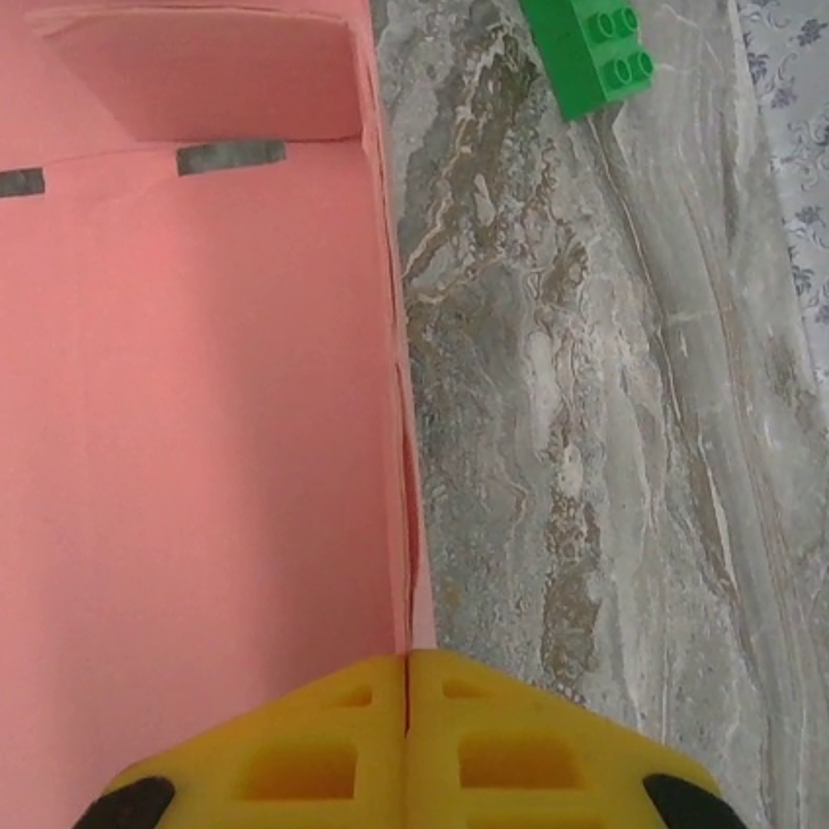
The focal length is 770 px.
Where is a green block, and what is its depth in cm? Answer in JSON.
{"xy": [583, 22], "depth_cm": 25.7}
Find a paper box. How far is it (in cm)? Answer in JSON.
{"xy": [92, 472], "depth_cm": 15.6}
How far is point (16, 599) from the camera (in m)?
0.151
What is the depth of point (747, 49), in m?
0.403
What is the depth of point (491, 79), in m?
0.253
